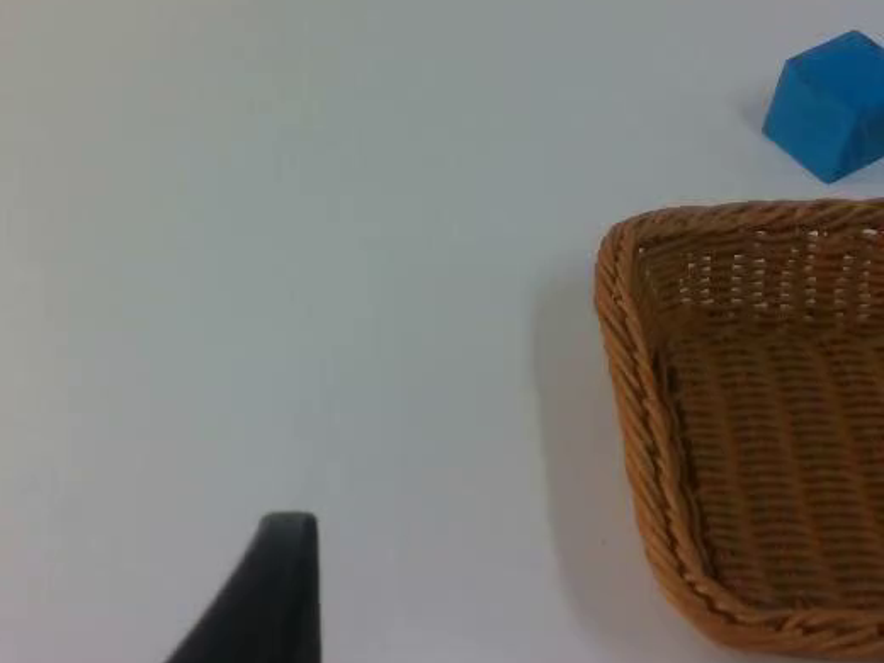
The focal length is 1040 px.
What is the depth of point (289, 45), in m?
0.643
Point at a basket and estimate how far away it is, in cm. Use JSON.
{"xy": [629, 362], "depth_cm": 40.2}
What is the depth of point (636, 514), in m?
0.365
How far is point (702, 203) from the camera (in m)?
0.538
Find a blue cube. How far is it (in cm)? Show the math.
Position in the image: (828, 104)
Opposite edges: (822, 43), (822, 181)
Apparent size = 181 - 43 = 138 px
True size ~ 7.0 cm
Distance from the camera = focal length * true size / apparent size = 1040 * 7.0 / 138 = 52.8 cm
